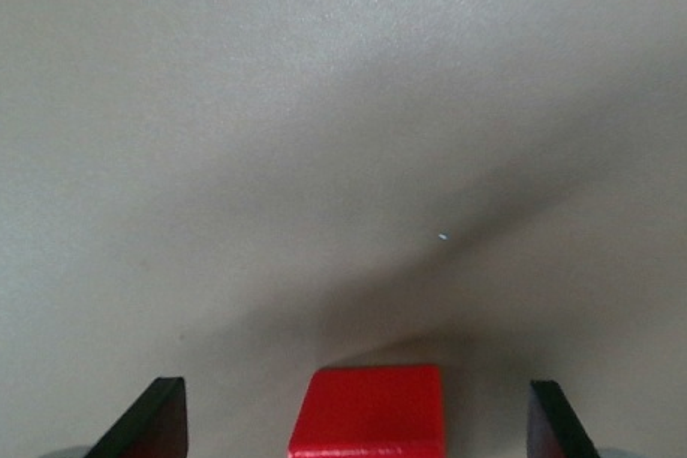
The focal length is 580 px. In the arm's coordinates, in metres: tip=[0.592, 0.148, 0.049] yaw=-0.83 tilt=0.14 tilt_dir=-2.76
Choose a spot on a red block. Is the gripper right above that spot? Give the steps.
Red block: at (365, 451)
Going straight down, the gripper lands at: (373, 315)
Error right in the picture ≈ 0.001 m
Error up in the picture ≈ -0.018 m
Picture right, in the arm's axes = (cos(yaw), sin(yaw)) = (cos(-0.83), sin(-0.83)) = (0.675, -0.738)
Picture up, in the arm's axes = (-sin(yaw), cos(yaw)) = (0.738, 0.675)
Move = error right × picture right + error up × picture up = 0.001 × (0.675, -0.738) + (-0.018) × (0.738, 0.675) = (-0.013, -0.013) m
New position = tip + move = (0.592, 0.148) + (-0.013, -0.013) = (0.579, 0.135) m
Length of the move = √((-0.013)² + (-0.013)²) = 0.018 m
Lined up (within 0.02 m)? 0.018 < 0.02, so yes
